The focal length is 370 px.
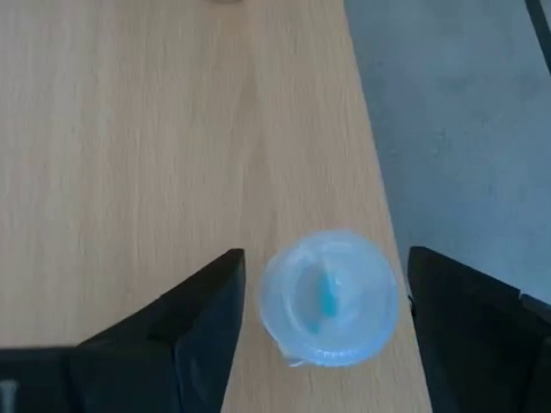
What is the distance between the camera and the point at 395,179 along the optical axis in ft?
3.948

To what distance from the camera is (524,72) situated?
1.365m

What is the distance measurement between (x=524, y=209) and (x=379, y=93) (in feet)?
2.118

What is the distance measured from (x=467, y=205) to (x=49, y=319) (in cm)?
129.8

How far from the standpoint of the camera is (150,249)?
0.143 meters

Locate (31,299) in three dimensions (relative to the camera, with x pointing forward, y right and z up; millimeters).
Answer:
(135, -86, -33)

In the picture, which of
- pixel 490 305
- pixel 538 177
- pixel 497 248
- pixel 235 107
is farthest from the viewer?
pixel 538 177

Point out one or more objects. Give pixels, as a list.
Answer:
- bottle [330,299]

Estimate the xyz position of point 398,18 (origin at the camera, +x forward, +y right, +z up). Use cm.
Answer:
(136.1, 46.7, 71.0)

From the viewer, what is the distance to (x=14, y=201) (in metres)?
0.143

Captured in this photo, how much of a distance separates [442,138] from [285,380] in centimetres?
130.1

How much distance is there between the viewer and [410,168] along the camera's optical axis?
1.218 meters

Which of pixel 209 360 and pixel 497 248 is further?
pixel 497 248

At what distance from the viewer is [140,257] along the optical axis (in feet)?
0.465

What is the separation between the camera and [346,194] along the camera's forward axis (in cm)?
15.4

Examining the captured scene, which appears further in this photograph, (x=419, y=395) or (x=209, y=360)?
(x=419, y=395)

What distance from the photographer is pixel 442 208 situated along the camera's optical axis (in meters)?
1.196

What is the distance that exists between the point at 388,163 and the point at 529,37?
86.0 centimetres
